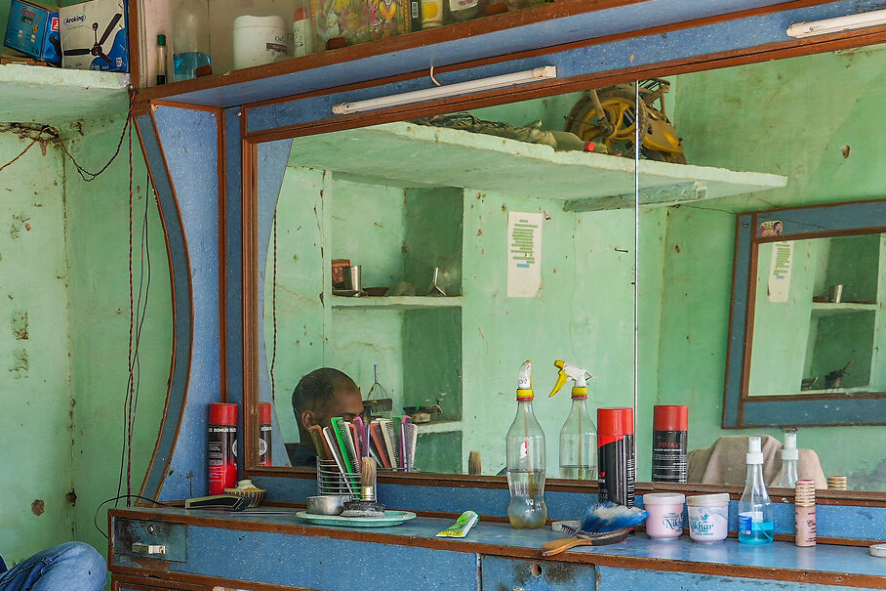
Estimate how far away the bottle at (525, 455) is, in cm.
336.1
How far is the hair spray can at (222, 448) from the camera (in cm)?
404.6
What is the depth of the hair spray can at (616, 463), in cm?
305.7
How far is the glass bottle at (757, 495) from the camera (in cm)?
302.0
